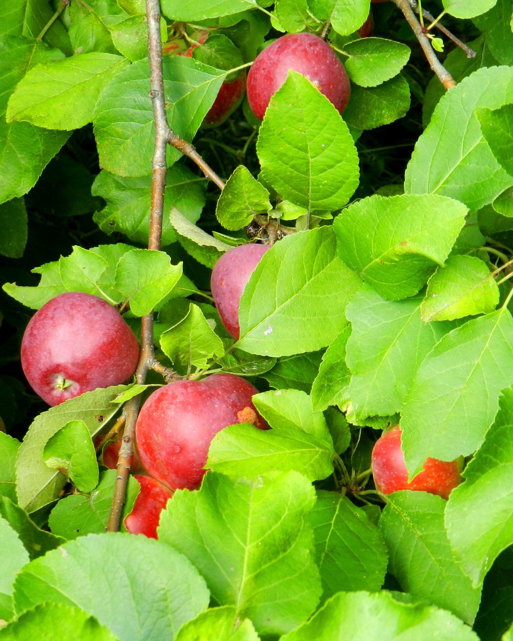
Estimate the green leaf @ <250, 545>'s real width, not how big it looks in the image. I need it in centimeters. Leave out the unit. 6.9
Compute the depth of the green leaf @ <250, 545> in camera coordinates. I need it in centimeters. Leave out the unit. 44.9
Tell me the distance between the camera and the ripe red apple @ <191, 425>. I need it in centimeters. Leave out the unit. 51.7
